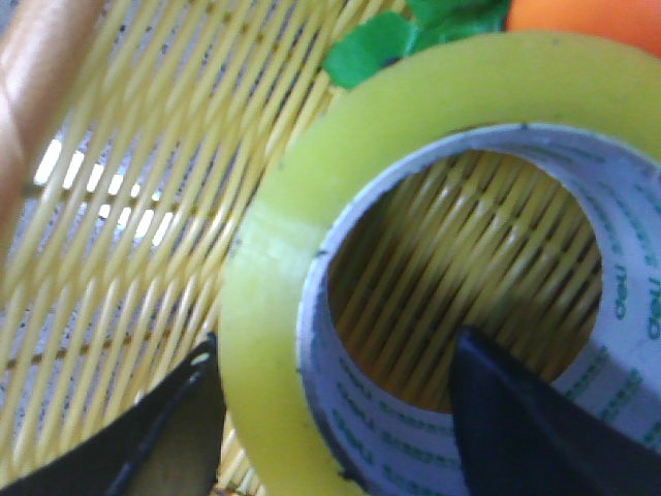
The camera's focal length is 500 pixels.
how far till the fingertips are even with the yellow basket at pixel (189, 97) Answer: 2.1 centimeters
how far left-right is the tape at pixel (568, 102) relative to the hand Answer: 3.8 centimeters to the right
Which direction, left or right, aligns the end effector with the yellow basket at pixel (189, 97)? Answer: Left
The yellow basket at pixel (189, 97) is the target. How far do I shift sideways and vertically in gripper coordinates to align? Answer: 3.3 centimeters to the left, then 6.0 centimeters up
